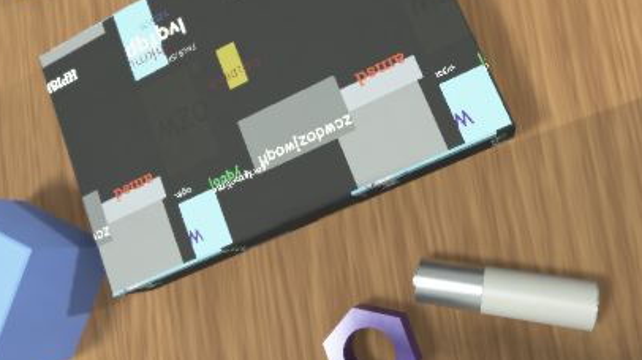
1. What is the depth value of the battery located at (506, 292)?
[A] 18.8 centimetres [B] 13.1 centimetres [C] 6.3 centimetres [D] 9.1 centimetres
A
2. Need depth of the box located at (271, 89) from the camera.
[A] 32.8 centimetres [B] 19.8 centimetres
B
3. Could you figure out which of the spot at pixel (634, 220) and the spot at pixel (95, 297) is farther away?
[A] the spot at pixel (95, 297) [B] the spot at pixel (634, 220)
A
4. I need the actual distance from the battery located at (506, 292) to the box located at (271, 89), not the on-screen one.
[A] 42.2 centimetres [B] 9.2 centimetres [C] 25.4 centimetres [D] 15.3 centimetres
B
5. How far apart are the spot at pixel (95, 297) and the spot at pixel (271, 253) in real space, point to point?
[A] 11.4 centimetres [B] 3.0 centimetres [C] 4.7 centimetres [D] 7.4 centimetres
D
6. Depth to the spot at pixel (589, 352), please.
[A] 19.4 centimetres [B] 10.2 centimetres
A
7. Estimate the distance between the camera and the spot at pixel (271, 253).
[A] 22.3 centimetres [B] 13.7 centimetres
A
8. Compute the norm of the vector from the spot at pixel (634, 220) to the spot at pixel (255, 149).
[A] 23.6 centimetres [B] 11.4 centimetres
B
